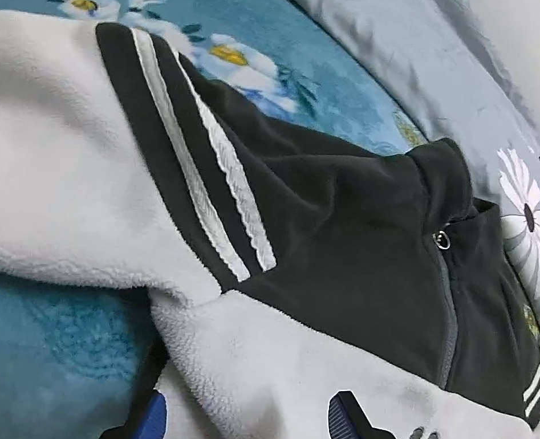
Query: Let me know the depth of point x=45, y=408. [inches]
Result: Approximately 4.3 in
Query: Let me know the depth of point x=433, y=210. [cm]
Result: Approximately 24.9 cm
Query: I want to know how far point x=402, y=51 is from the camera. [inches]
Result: Approximately 15.3 in
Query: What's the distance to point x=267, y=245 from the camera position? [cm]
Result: Approximately 17.8 cm
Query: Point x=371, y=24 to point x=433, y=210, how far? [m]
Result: Approximately 0.271 m
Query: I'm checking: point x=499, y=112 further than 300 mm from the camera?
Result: Yes
